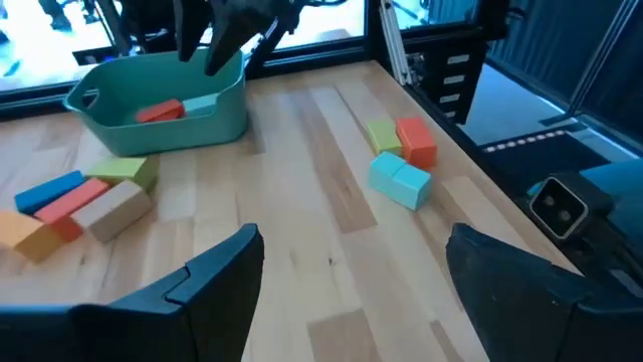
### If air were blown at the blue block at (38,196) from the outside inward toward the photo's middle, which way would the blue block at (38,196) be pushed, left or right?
right

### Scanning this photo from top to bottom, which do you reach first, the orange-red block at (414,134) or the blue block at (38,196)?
the orange-red block

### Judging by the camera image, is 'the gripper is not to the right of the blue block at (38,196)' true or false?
false

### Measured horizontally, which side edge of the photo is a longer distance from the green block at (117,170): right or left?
right

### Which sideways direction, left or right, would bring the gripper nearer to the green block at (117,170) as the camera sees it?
left

